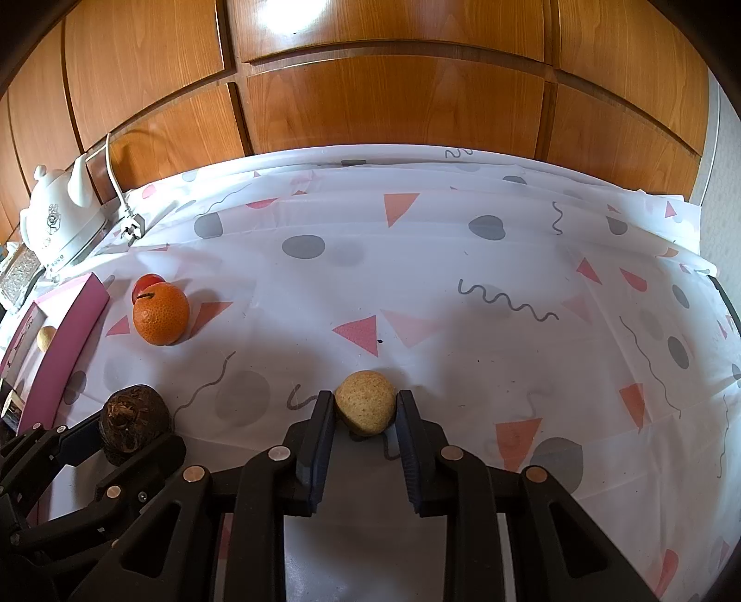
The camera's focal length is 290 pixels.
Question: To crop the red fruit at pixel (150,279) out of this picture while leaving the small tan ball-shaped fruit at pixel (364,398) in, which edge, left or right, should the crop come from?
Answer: Left.

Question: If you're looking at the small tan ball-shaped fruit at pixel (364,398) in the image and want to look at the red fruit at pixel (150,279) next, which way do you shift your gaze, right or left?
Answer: Left.

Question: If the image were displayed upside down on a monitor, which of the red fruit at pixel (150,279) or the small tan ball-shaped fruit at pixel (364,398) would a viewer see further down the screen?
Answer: The red fruit.

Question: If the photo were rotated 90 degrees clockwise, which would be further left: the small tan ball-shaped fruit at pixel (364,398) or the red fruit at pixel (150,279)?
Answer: The small tan ball-shaped fruit.

